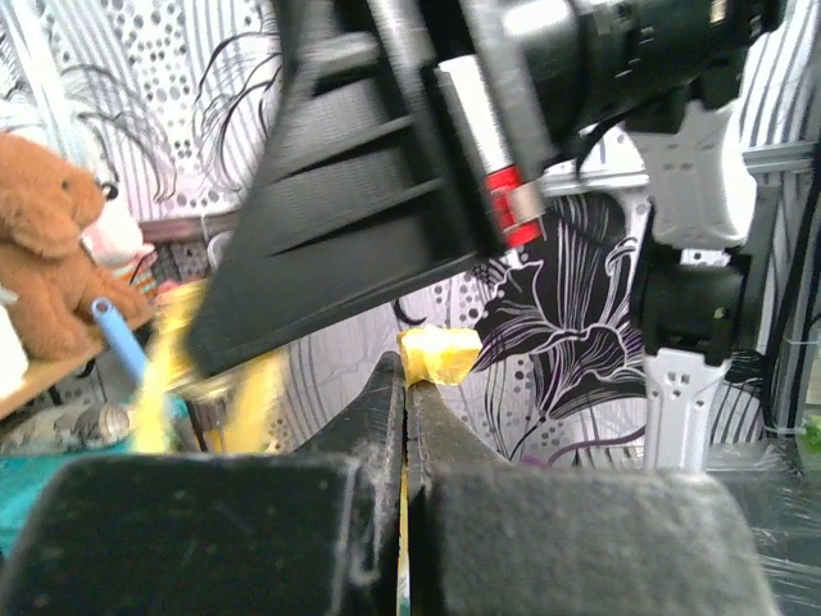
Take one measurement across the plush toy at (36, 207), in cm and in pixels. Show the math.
Physical size ≈ 20.5 cm
Endpoints: (6, 134), (88, 331)
Apparent size = √((88 - 6)² + (331 - 134)²) = 213 px
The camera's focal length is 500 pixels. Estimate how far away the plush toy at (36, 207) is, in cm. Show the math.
Depth = focal length × physical size / apparent size = 500 × 20.5 / 213 = 48.1 cm
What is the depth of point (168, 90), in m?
0.71
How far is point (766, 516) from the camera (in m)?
0.66
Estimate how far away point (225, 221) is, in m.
0.76
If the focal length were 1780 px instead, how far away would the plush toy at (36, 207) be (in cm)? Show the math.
Depth = focal length × physical size / apparent size = 1780 × 20.5 / 213 = 171.3 cm
